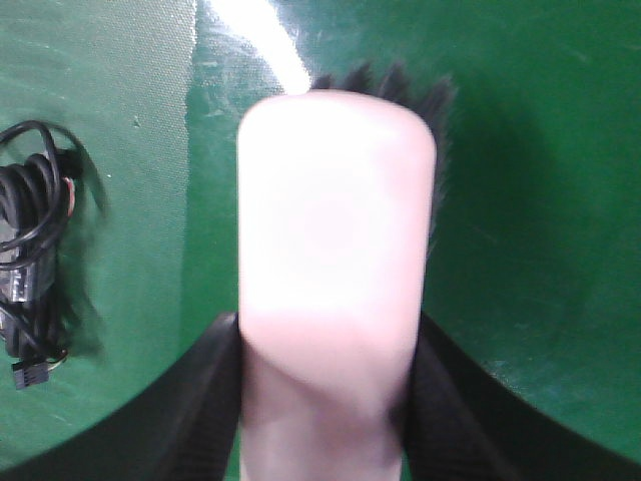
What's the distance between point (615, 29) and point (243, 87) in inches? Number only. 5.5
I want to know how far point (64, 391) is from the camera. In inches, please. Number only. 11.0
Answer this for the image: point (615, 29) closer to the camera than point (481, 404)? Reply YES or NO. NO
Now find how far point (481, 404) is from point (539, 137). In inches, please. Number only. 5.5
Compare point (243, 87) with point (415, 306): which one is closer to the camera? point (415, 306)
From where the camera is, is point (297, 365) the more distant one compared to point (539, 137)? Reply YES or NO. NO
